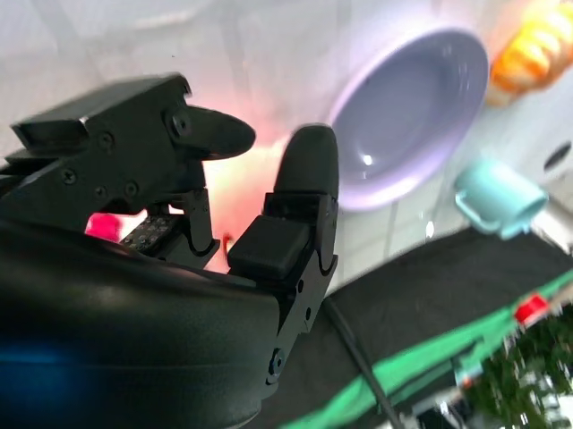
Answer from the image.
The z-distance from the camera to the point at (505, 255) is 969 millimeters.
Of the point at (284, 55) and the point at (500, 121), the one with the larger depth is the point at (500, 121).
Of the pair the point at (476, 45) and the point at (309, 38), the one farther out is the point at (476, 45).
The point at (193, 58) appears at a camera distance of 232 millimeters.
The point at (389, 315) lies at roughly 913 millimeters from the camera.
